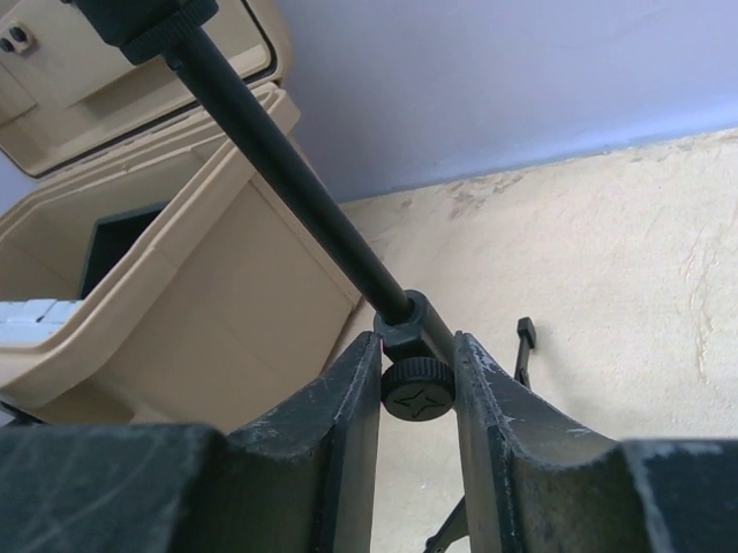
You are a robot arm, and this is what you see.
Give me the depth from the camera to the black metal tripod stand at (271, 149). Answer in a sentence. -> From the lens, the black metal tripod stand at (271, 149) is about 11.6cm away.
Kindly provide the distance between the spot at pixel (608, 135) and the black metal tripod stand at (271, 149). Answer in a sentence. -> Between the spot at pixel (608, 135) and the black metal tripod stand at (271, 149), the distance is 39.5cm.
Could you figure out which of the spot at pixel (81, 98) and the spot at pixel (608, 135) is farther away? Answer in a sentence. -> Of the pair the spot at pixel (81, 98) and the spot at pixel (608, 135), the one farther out is the spot at pixel (81, 98).
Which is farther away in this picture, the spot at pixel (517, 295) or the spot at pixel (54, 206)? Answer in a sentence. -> Out of the spot at pixel (517, 295) and the spot at pixel (54, 206), the one further from the camera is the spot at pixel (54, 206).
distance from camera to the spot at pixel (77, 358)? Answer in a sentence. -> The estimated depth of the spot at pixel (77, 358) from the camera is 24.3cm.
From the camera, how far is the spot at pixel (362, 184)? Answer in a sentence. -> The image puts the spot at pixel (362, 184) at a depth of 59.6cm.
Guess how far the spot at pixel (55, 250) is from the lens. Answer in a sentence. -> From where the picture was taken, the spot at pixel (55, 250) is about 62.5cm away.
